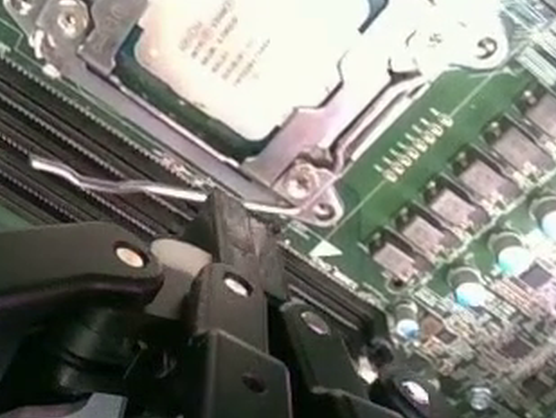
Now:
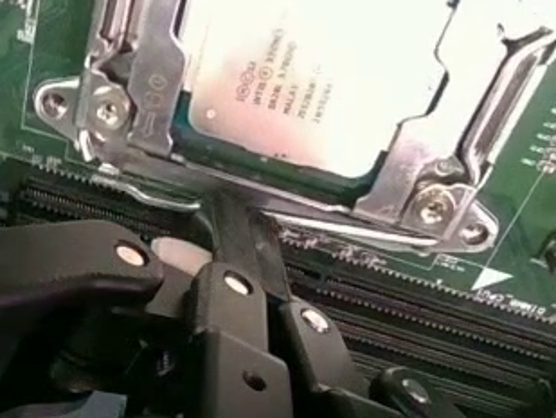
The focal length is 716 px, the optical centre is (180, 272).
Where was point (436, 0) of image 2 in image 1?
[350, 24]
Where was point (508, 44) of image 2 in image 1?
[391, 74]
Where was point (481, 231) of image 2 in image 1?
[329, 211]
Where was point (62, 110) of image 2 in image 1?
[26, 7]
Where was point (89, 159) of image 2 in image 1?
[38, 57]
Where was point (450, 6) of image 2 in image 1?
[359, 31]
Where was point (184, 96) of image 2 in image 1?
[136, 30]
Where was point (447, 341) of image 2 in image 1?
hidden
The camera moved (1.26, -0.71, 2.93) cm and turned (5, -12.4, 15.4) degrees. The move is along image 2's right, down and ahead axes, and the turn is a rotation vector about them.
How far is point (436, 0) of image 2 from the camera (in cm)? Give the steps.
In image 1: (350, 24)
Lens distortion: small
Corrected for the turn = (350, 24) rotated by (-5, 12.4, -15.4) degrees = (446, 19)
Shift in y = 19 - 0 = 19 px
Pixels from centre = 19 - 272 = -253 px
Depth = (focal length * move down - pixels from centre * move ahead) / shift = (716 * (-0.71) - (-253) * 2.93) / 19 = (-508.36 - (-741.29)) / 19 = 232.93 / 19 = 12.3 cm
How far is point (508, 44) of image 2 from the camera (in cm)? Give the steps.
In image 1: (391, 74)
Lens distortion: small
Corrected for the turn = (391, 74) rotated by (-5, 12.4, -15.4) degrees = (506, 53)
Shift in y = 53 - 44 = 9 px, too small to triangulate
Depth by eye ≈ 12.7 cm
